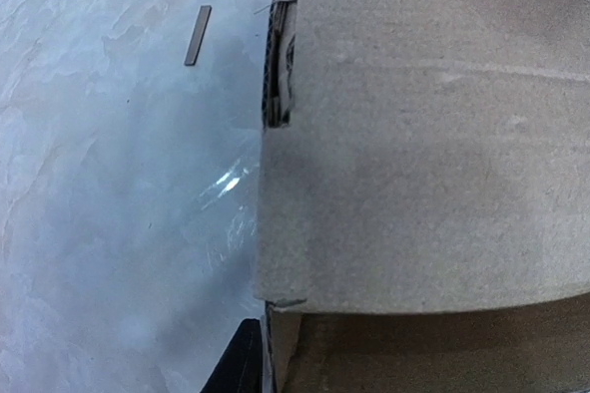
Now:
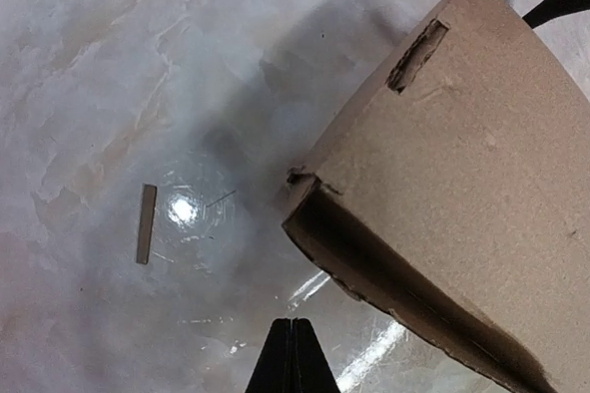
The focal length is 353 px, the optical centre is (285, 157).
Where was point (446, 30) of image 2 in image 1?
moved
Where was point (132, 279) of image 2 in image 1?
[177, 82]
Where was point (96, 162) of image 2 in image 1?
[162, 2]
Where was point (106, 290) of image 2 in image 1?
[151, 97]
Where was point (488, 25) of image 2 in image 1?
moved
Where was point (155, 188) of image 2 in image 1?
[210, 8]
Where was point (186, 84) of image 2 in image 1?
out of view
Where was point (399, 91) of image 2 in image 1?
moved
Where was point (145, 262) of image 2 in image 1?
[192, 65]
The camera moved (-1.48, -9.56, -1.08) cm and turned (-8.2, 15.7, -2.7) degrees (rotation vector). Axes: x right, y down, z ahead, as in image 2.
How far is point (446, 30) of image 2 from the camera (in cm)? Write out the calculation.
In image 1: it moved, so can't triangulate
Depth ≈ 9.1 cm
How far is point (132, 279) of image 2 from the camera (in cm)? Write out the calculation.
In image 1: (177, 82)
Lens distortion: too large to triangulate
Depth ≈ 12.0 cm
